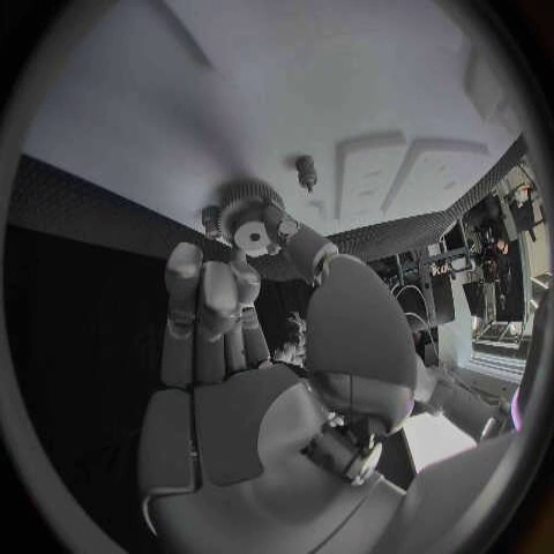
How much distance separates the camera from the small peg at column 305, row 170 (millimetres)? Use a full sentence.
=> The small peg at column 305, row 170 has a depth from the camera of 97mm.
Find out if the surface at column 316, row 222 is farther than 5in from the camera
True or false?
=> true
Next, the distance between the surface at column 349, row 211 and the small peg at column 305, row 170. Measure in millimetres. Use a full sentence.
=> Measured in 3D, the distance from the surface at column 349, row 211 to the small peg at column 305, row 170 is 96mm.
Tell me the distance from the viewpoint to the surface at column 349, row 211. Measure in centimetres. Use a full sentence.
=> Seen from the camera, the surface at column 349, row 211 lies at a depth of 16.5cm.
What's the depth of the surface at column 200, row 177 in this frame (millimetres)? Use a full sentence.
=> The surface at column 200, row 177 has a depth from the camera of 100mm.
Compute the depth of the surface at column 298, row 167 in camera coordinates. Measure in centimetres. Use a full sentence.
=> The surface at column 298, row 167 lies at roughly 10.2cm from the camera.
